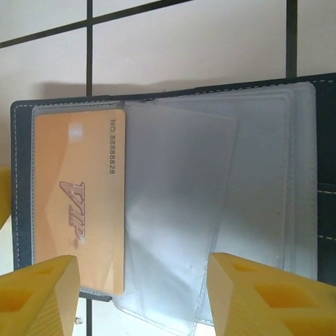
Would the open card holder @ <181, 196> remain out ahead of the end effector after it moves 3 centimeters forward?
yes
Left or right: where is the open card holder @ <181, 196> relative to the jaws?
right
